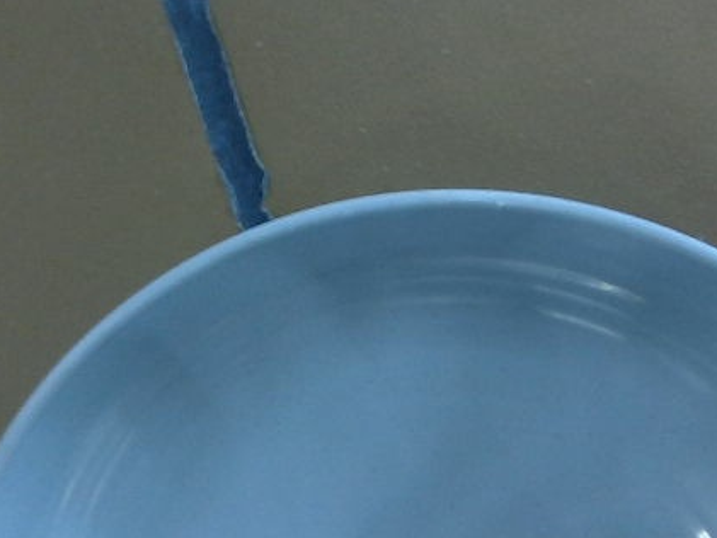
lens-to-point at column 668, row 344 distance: 6.0 inches
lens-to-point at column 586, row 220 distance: 5.4 inches
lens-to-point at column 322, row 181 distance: 6.7 inches
